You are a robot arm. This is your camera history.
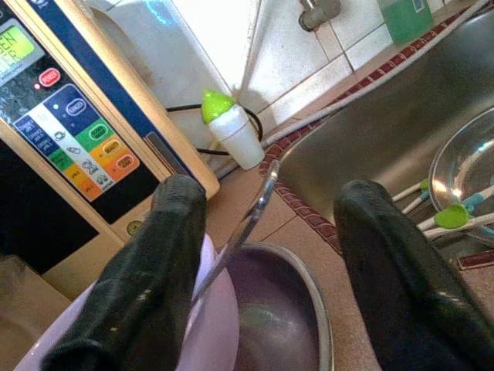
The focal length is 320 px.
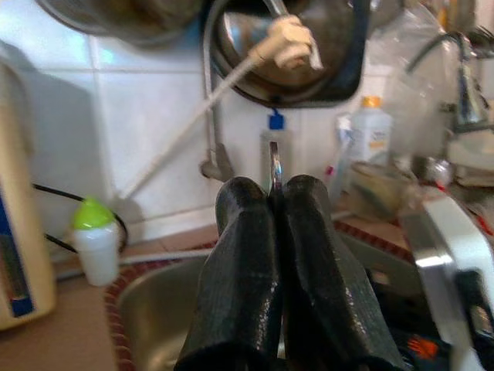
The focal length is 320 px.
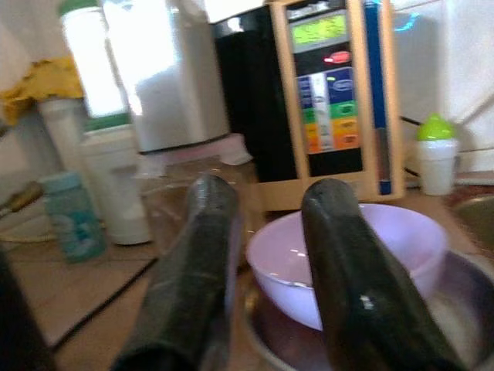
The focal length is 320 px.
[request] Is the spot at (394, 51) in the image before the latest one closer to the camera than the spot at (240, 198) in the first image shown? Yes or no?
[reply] No.
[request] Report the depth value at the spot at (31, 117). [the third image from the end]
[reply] About 287 mm.
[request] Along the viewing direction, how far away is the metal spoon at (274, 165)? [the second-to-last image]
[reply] About 94 mm.
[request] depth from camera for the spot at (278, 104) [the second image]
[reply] About 590 mm.
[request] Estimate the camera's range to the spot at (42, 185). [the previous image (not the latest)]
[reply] About 426 mm.
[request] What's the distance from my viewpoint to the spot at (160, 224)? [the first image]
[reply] About 74 mm.
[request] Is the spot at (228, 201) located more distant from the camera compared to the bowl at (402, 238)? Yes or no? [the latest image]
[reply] No.
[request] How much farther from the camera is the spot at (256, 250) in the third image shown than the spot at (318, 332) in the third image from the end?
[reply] 135 mm.
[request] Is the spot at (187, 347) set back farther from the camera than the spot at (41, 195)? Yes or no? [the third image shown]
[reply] No.
